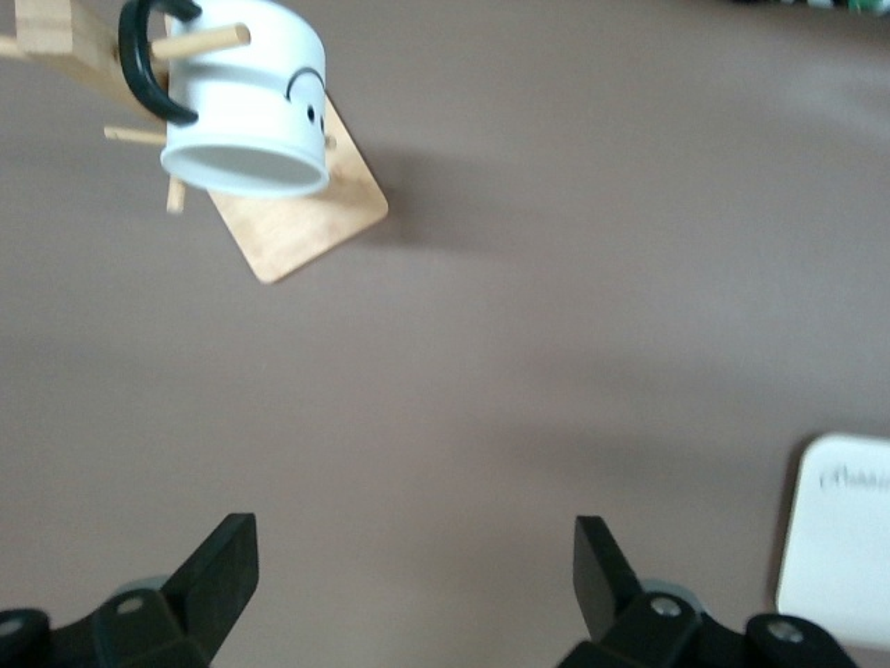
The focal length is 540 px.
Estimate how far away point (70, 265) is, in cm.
58.8
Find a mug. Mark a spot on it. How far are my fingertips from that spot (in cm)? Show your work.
Where the fingertips would meet: at (415, 543), depth ≈ 16.4 cm
Mug: at (242, 110), depth ≈ 28.5 cm
Ahead = object depth − fingertip depth = 28.5 − 16.4 = 12.1 cm
Right of the fingertips ≈ -10.0 cm
Down from the fingertips ≈ -18.4 cm
Distance = √(ahead² + right² + down²) = √(12.1² + (-10.0)² + (-18.4)²) = 24.2 cm
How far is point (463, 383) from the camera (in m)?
0.58
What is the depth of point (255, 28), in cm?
28.5
